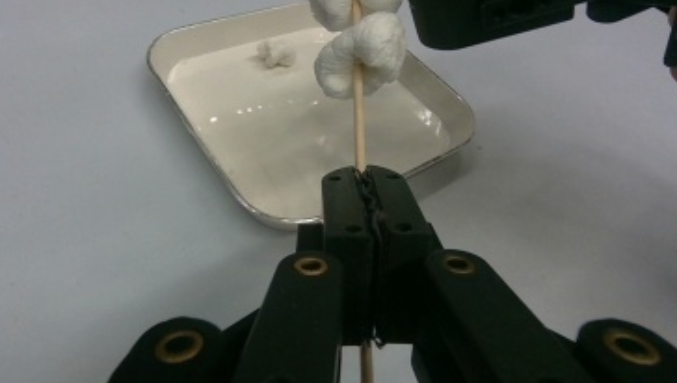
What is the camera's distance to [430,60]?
0.30 metres

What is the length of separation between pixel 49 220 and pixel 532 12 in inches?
7.73

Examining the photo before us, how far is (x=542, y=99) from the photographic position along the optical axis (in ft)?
0.97

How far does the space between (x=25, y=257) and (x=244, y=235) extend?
89mm

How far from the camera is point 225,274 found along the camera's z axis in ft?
0.56

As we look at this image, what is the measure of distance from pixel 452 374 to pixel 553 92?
0.29 meters

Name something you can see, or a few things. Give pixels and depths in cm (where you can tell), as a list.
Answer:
- thin wooden skewer (358, 123)
- white square tray (207, 123): 21.7 cm

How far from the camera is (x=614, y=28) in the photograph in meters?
0.39

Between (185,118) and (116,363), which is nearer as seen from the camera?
(116,363)

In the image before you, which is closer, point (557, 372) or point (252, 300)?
point (557, 372)

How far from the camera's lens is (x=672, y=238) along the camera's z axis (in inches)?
9.36

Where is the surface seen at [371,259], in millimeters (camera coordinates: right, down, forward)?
(6, 13, 80)

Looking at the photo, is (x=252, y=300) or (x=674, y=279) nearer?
(x=252, y=300)

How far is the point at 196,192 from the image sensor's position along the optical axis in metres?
0.19

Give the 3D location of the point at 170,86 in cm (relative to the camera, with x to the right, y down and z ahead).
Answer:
(-9.7, -6.1, 22.7)

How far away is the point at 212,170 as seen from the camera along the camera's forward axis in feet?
0.66

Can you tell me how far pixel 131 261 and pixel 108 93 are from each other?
0.11 m

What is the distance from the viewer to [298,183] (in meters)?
0.21
